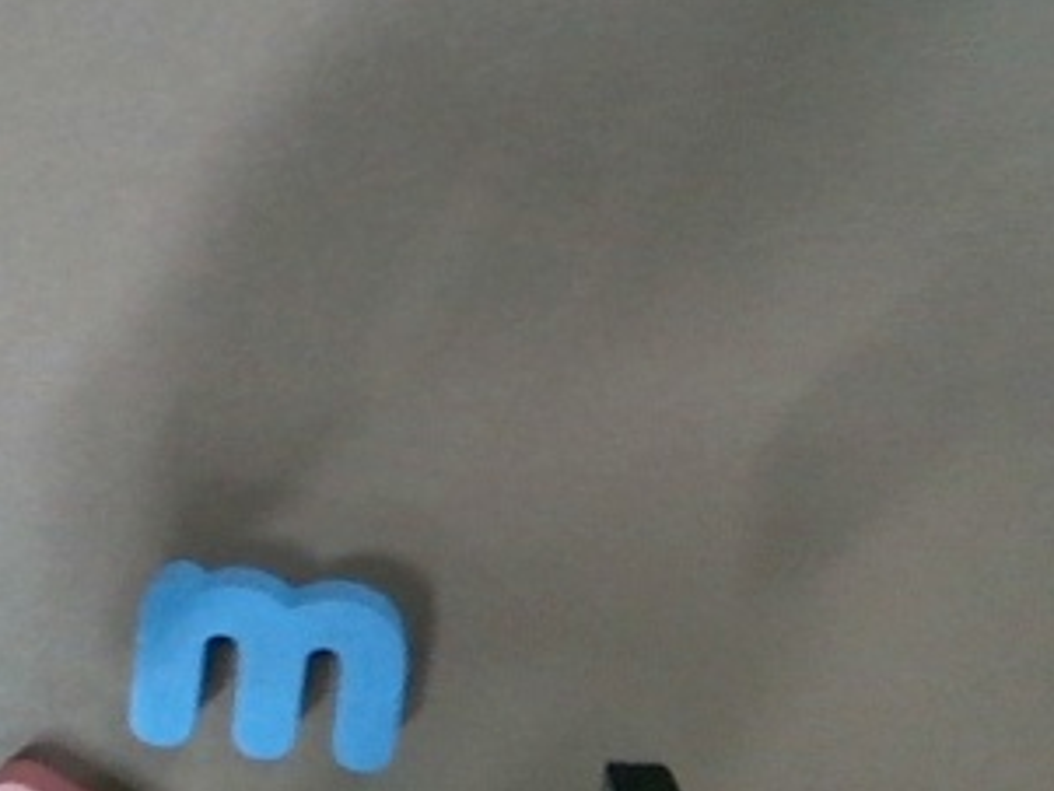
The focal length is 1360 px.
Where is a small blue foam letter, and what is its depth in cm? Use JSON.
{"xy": [274, 621], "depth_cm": 18.0}
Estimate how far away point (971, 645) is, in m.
0.185
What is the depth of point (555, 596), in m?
0.186
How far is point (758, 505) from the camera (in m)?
0.183
